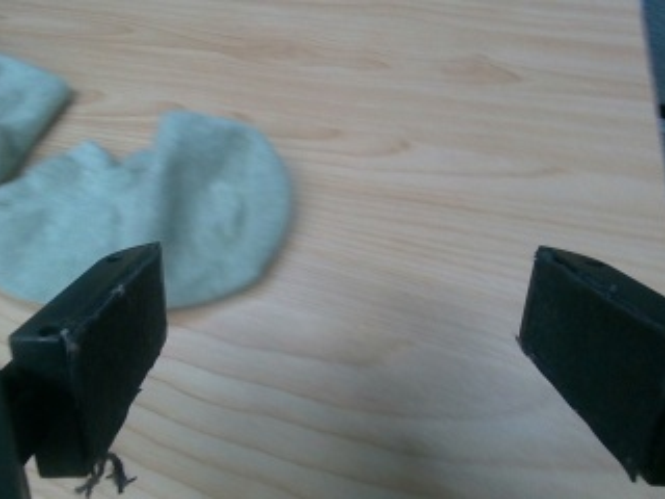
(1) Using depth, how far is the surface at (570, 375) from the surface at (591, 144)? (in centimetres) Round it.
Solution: 16 cm
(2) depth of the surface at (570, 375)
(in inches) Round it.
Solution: 3 in
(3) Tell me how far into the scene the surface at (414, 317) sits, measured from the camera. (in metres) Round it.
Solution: 0.17 m
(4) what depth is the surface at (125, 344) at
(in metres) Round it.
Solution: 0.08 m
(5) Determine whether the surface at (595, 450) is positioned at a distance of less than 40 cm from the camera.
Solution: yes
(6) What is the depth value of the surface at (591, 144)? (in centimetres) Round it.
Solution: 21 cm
